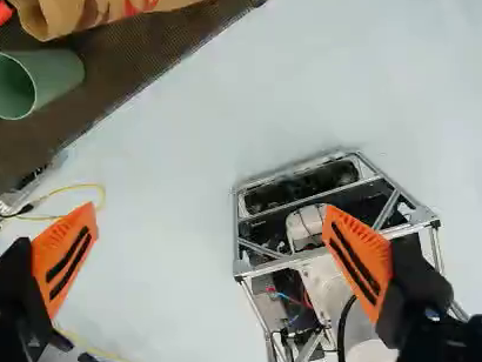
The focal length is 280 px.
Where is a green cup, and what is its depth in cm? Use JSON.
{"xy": [13, 84], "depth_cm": 42.5}
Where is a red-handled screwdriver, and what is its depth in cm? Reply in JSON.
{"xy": [0, 13], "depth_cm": 46.7}
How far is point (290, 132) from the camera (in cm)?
119.4
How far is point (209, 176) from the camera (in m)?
1.295
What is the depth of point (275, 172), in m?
1.266
